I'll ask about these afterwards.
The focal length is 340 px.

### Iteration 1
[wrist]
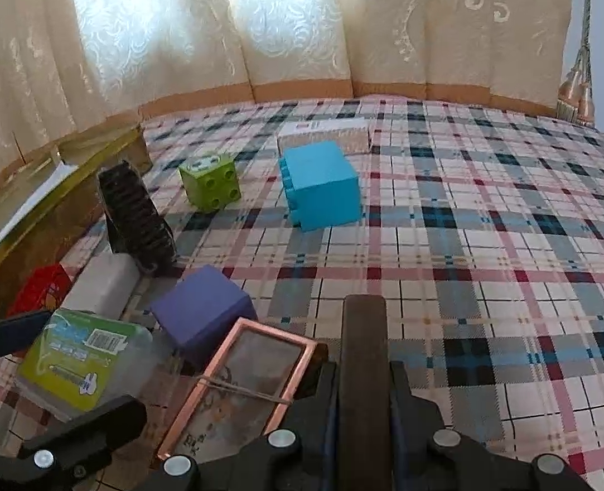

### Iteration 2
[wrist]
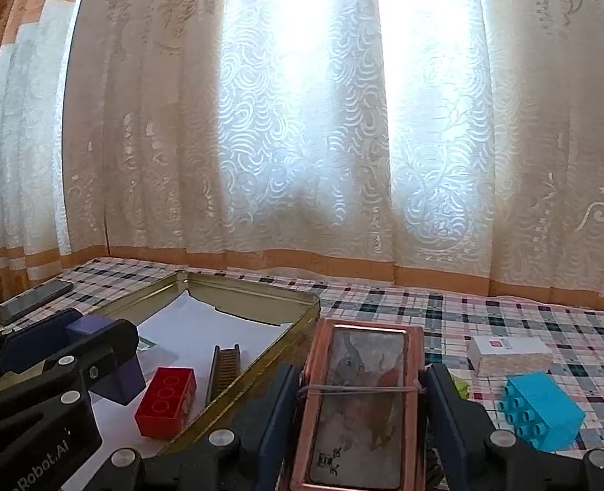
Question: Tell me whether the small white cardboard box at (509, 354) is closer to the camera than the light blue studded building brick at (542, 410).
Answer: no

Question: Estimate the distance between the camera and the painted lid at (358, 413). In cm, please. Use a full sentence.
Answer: From the lens, the painted lid at (358, 413) is about 9.7 cm away.

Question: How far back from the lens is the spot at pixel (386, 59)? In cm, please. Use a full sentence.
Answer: Looking through the camera, the spot at pixel (386, 59) is about 42.4 cm away.

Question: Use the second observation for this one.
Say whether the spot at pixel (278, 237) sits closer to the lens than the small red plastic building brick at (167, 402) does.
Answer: no

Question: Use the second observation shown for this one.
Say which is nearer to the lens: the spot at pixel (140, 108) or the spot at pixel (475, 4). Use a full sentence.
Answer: From the camera's viewpoint, the closer of the spot at pixel (140, 108) and the spot at pixel (475, 4) is the spot at pixel (475, 4).

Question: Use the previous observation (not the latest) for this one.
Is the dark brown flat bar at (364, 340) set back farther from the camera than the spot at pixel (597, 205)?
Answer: no

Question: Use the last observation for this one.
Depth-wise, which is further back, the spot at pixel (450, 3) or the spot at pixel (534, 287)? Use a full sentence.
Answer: Between the spot at pixel (450, 3) and the spot at pixel (534, 287), the greater distance from the camera belongs to the spot at pixel (534, 287).

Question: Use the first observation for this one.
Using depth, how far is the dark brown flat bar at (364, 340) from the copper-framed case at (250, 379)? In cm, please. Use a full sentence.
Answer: A string stretched from the dark brown flat bar at (364, 340) to the copper-framed case at (250, 379) would measure 4.7 cm.

